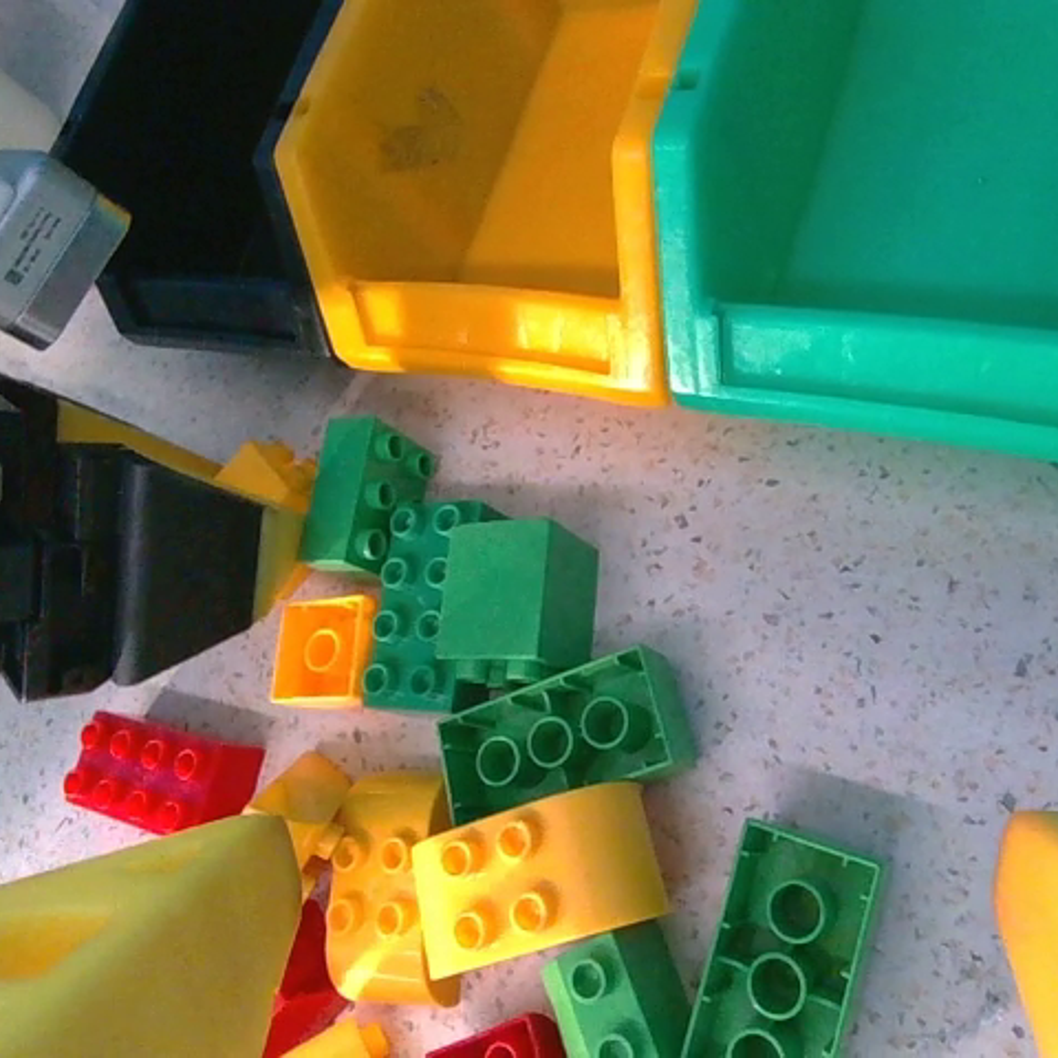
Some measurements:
Prompt: To reach the yellow bin @ (x=463, y=153), which vertical direction in the picture must the green brick @ (x=616, y=990) travel?
Response: up

Prompt: Which is it for the yellow bin @ (x=463, y=153) to reach the green brick @ (x=616, y=990): farther from the camera, or closer to it?
Response: closer

Prompt: To get to the long yellow lego @ (x=552, y=871), what vertical direction in the photo does the yellow bin @ (x=463, y=153) need to move in?
Response: down

Prompt: which direction in depth does the yellow bin @ (x=463, y=153) travel to get to the long yellow lego @ (x=552, y=871): farther from the camera or closer to it?
Response: closer

